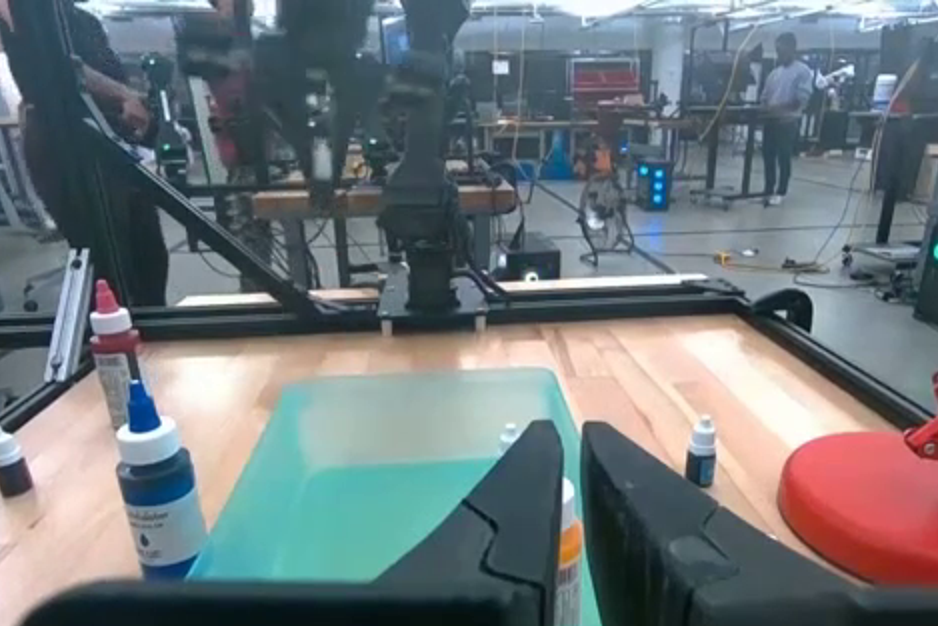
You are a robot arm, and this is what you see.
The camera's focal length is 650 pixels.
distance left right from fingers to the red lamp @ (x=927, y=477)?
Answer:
0.248m right.
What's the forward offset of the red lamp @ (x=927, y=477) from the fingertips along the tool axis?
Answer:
0.251m forward.
